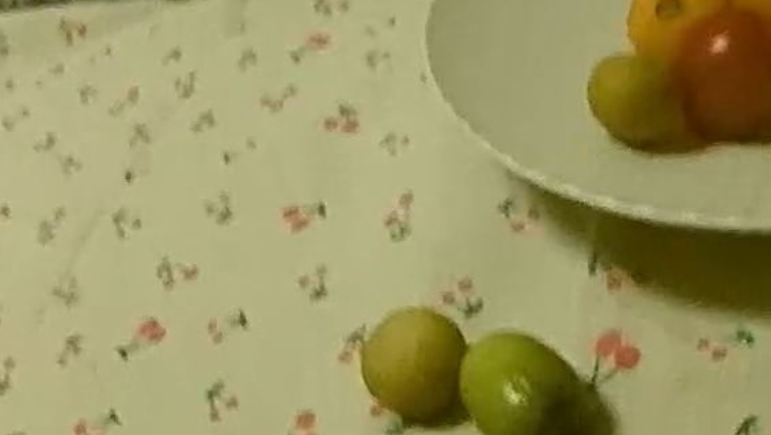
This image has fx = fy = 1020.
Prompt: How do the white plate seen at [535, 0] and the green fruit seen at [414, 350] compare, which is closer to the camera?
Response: green fruit

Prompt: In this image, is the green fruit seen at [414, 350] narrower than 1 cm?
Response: No.

